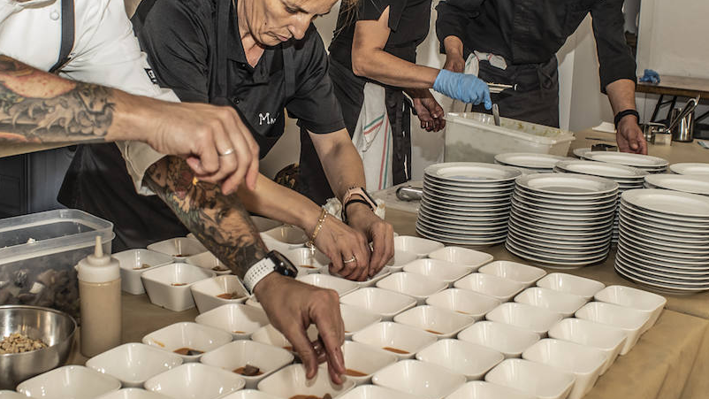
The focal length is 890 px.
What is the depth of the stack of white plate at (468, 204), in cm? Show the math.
Edge pixels: (420, 204), (511, 204)
True size ≈ 21.3 cm
Size in pixels = 511 - 420 = 91 px
Depth = focal length * true size / size in pixels = 890 * 21.3 / 91 = 208.3 cm
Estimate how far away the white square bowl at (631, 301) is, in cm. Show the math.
Edge pixels: (597, 291), (654, 324)
True size ≈ 12.6 cm
Size in pixels = sqrt((654 - 597)^2 + (324 - 291)^2) = 66 px
Depth = focal length * true size / size in pixels = 890 * 12.6 / 66 = 169.9 cm
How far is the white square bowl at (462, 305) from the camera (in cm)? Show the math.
Edge pixels: (426, 302), (499, 302)
True size ≈ 13.3 cm
Size in pixels = 499 - 426 = 73 px
Depth = focal length * true size / size in pixels = 890 * 13.3 / 73 = 162.2 cm
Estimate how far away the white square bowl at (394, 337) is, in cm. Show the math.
Edge pixels: (352, 337), (436, 339)
True size ≈ 13.7 cm
Size in pixels = sqrt((436 - 352)^2 + (339 - 337)^2) = 84 px
Depth = focal length * true size / size in pixels = 890 * 13.7 / 84 = 145.2 cm
